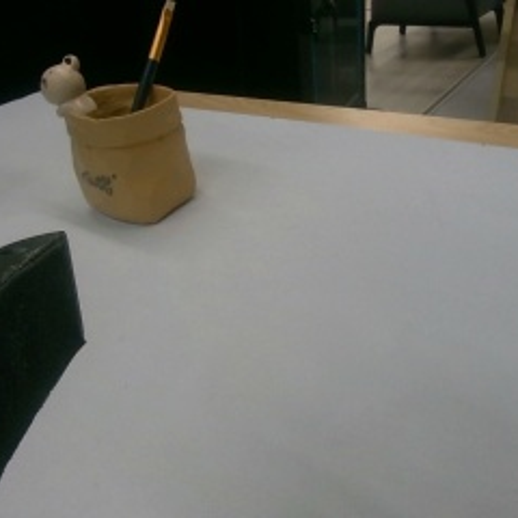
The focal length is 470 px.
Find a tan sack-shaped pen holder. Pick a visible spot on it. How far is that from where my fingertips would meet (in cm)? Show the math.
Where the fingertips would meet: at (314, 286), depth ≈ 11.2 cm
Tan sack-shaped pen holder: at (130, 152), depth ≈ 29.5 cm
Ahead = object depth - fingertip depth = 29.5 - 11.2 = 18.3 cm
Right of the fingertips ≈ -10.1 cm
Down from the fingertips ≈ -7.4 cm
Distance = sqrt(ahead^2 + right^2 + down^2) = sqrt(18.3^2 + (-10.1)^2 + (-7.4)^2) = 22.2 cm
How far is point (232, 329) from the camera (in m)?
0.23
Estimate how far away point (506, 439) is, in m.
0.17
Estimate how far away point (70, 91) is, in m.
0.30
